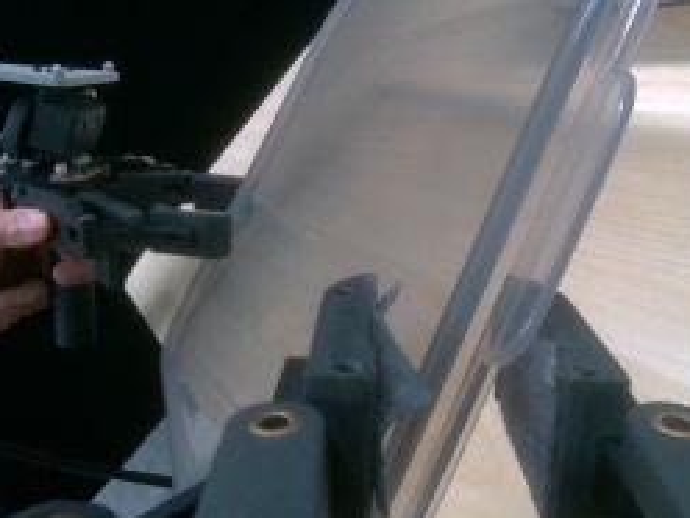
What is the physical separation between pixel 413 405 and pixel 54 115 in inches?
12.95

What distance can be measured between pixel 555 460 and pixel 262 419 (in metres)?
0.04

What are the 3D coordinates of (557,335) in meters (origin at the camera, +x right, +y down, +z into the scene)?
(0.030, 0.011, 0.084)

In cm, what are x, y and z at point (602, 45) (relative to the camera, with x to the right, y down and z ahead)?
(3.6, -3.0, 8.3)

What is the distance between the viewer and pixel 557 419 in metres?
0.07

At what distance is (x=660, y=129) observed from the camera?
0.20 m

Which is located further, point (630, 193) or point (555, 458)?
point (630, 193)

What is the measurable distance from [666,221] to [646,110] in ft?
0.17

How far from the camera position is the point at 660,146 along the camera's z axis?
0.645 feet

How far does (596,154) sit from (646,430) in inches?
1.57

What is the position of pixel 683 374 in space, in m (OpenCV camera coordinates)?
(0.087, 0.030, 0.149)

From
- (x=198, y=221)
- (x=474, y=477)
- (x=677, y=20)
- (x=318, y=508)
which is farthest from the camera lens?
(x=198, y=221)

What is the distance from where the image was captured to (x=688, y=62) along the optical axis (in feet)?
0.68

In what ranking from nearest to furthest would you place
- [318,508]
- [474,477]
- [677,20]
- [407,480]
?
[318,508] < [407,480] < [474,477] < [677,20]

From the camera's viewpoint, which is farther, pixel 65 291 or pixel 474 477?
pixel 65 291

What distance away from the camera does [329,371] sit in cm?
7.7

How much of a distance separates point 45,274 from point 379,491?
0.34 metres

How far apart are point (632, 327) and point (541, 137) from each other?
0.10 metres

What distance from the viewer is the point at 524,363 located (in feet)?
0.29

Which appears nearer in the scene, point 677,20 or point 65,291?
point 677,20

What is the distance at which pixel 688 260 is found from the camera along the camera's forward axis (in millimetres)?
166

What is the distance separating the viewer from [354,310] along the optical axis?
0.10 m

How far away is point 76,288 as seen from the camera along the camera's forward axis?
0.36m
